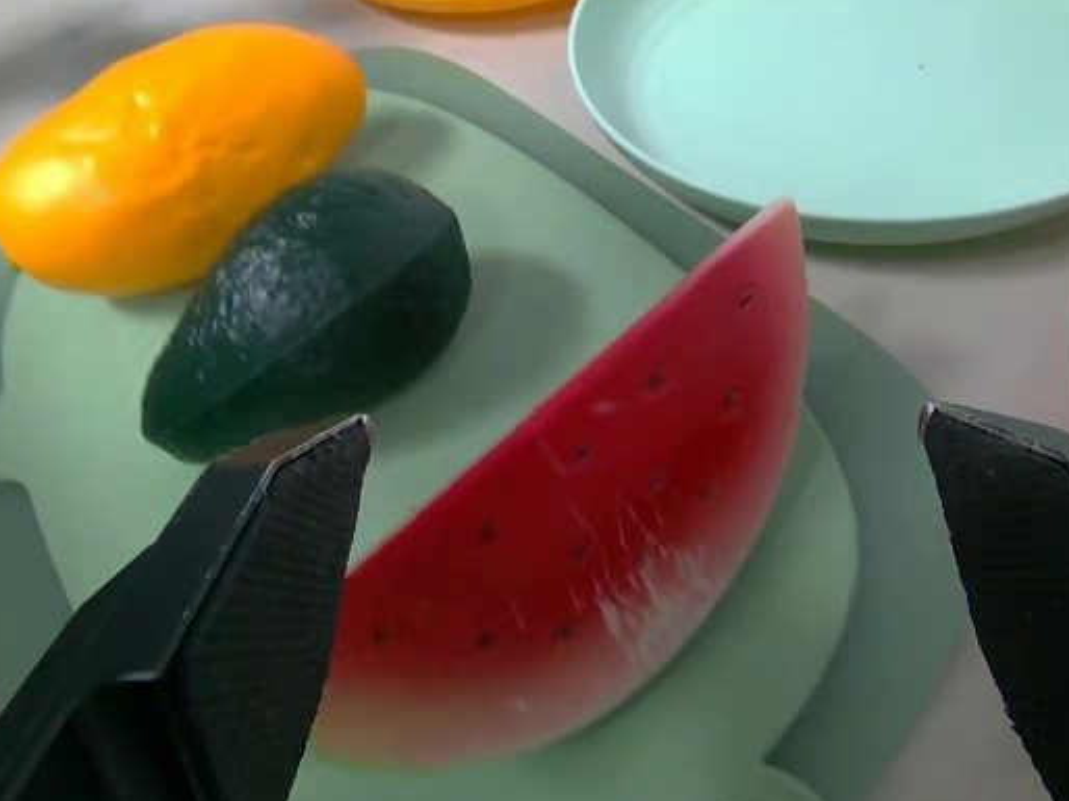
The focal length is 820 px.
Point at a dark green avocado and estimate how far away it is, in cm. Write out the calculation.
Pixel: (335, 300)
Opposite edges: (177, 457), (436, 198)
Apparent size = √((436 − 177)² + (457 − 198)²) = 366 px
True size ≈ 8.4 cm
Depth = focal length × true size / apparent size = 820 × 8.4 / 366 = 18.8 cm
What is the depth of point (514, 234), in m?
0.235
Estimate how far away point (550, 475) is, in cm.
13.0
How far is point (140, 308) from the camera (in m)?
0.240
